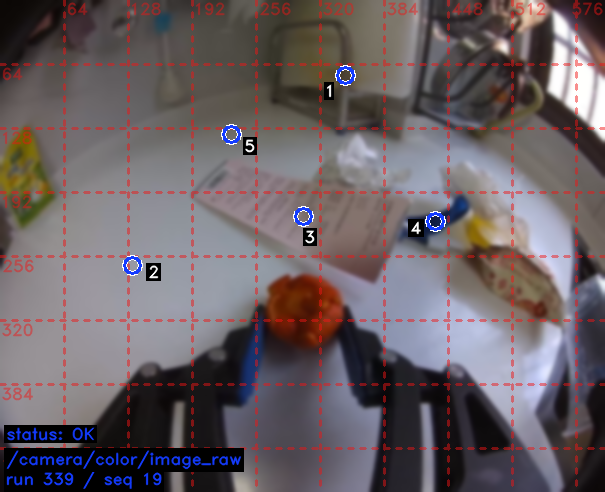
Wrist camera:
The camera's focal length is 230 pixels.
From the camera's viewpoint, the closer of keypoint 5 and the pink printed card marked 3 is the pink printed card marked 3.
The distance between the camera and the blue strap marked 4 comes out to 156 mm.
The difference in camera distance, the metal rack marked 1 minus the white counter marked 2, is 70 mm.
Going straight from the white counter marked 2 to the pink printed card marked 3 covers 143 mm.
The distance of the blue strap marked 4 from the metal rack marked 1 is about 211 mm.
